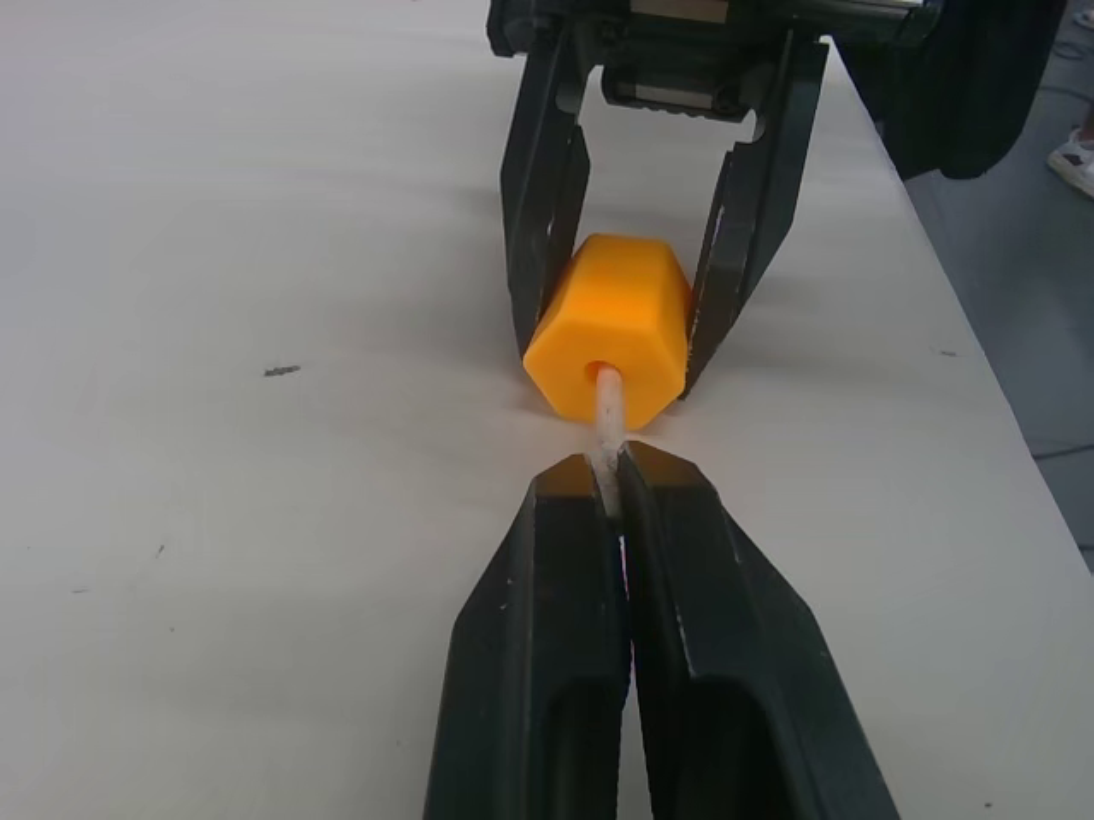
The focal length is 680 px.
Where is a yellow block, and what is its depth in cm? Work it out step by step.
Location: (617, 315)
Edges: (540, 324), (685, 337)
Size in pixels = √((685 − 540)² + (337 − 324)²) = 146 px
Actual size ≈ 2.9 cm
Distance from the camera = focal length × actual size ÷ size in pixels = 680 × 2.9 ÷ 146 = 13.5 cm
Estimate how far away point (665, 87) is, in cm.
15.7
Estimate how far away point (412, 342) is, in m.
0.16
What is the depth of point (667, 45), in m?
0.14
